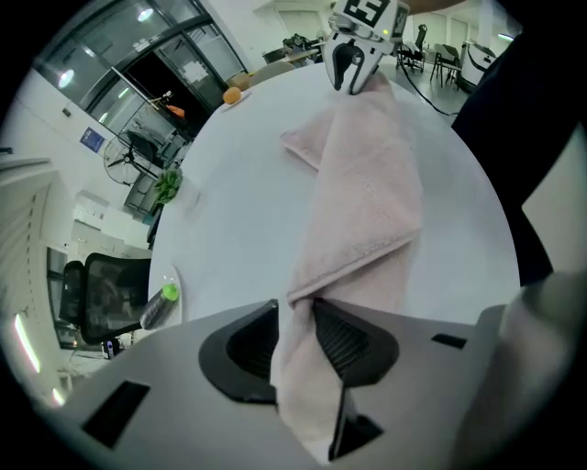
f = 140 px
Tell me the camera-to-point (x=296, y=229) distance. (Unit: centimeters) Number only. 15.0
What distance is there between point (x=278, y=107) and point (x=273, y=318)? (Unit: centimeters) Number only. 40.3
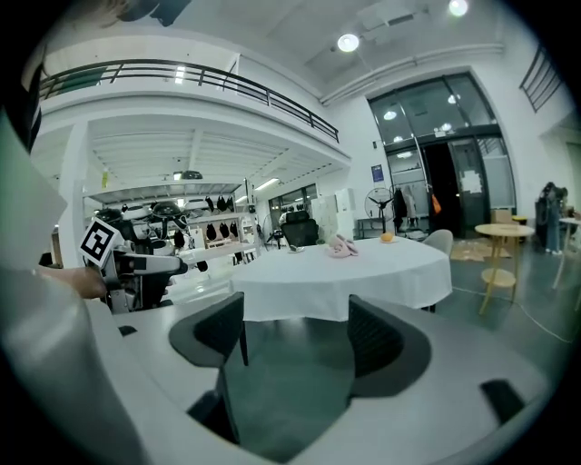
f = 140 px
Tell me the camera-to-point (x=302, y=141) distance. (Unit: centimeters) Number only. 227.7
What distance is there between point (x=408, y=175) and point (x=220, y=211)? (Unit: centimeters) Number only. 429.7
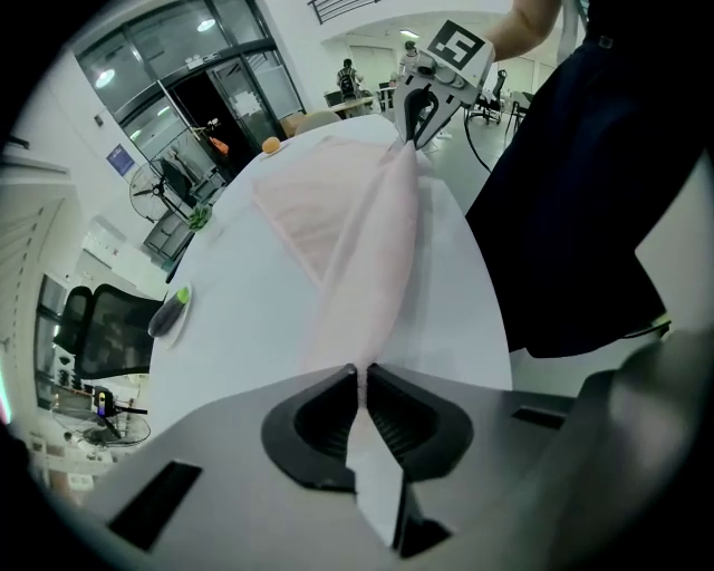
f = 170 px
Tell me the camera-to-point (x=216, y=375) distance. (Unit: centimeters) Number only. 17.0
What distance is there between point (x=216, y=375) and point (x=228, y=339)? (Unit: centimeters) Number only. 5.2
